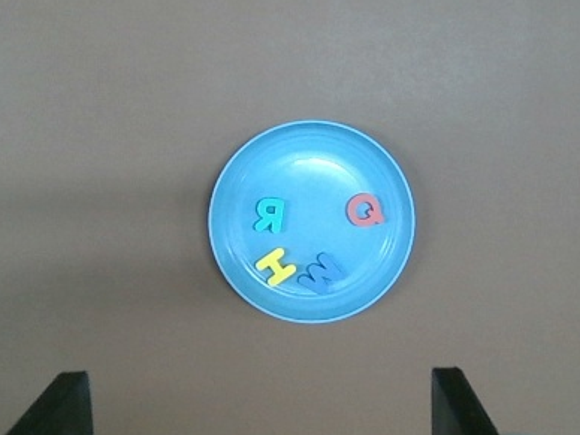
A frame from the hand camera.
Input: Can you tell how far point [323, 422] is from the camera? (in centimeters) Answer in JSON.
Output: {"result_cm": 61.3}
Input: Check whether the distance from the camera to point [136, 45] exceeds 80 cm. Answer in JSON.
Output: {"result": false}
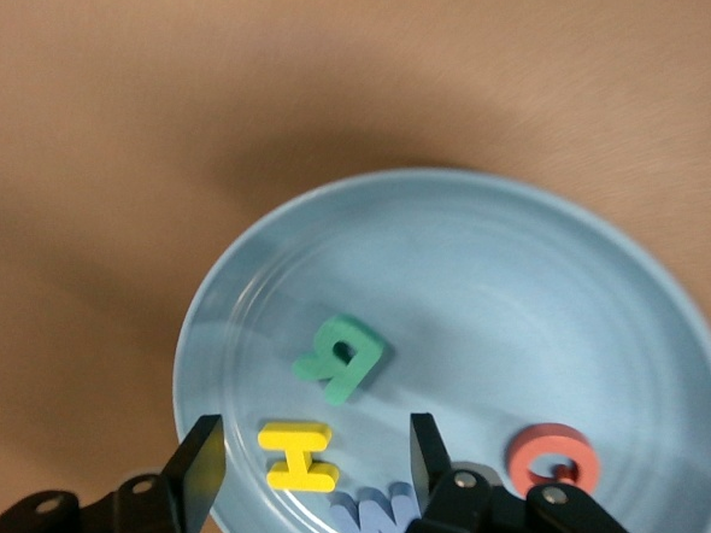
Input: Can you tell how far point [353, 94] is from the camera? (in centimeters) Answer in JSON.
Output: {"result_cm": 16.6}
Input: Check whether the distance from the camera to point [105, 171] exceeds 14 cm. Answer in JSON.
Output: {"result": true}
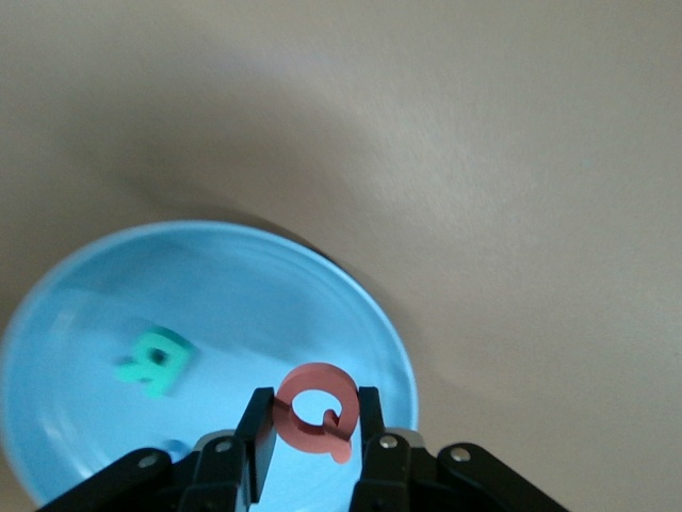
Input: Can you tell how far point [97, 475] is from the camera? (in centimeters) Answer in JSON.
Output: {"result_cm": 10.3}
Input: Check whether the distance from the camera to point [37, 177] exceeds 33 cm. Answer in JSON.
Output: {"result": false}
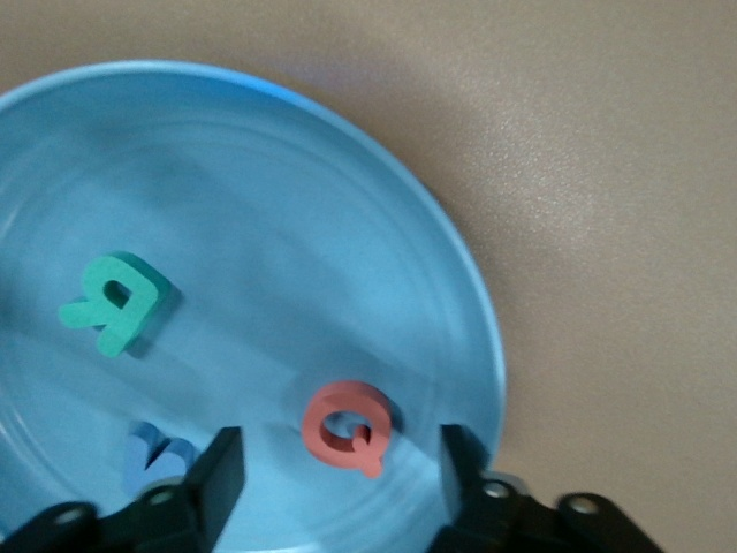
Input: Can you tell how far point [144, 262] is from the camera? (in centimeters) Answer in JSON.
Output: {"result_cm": 15.1}
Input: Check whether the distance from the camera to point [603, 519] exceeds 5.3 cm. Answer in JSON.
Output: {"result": true}
